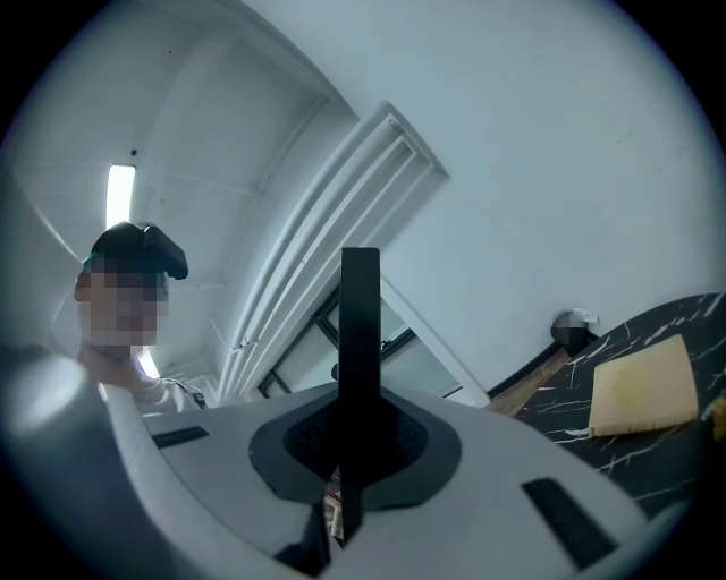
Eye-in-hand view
measured depth of point x=480, y=180 ... 0.8 m
point x=480, y=286 observed depth ... 1.1 m
point x=480, y=286 / point x=382, y=184 distance ... 1.1 m
point x=279, y=210 vs point x=266, y=287 nearer ... point x=266, y=287
depth at point x=305, y=179 ... 1.5 m
depth to point x=382, y=184 ... 1.3 m
point x=483, y=364 camera distance ... 1.2 m
